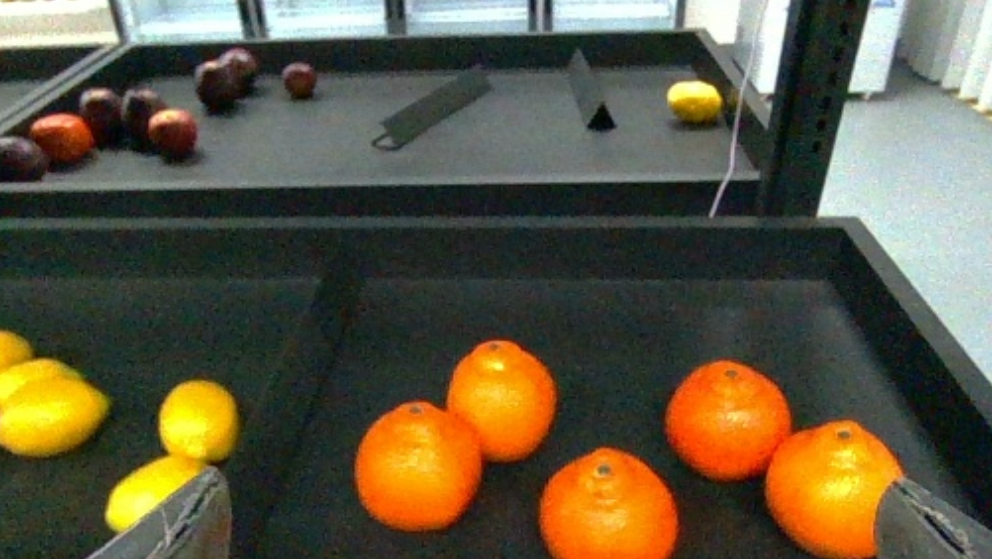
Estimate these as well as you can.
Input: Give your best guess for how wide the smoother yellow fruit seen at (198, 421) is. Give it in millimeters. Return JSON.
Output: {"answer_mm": 65}
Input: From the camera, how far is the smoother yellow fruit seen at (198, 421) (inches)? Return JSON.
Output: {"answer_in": 25.9}
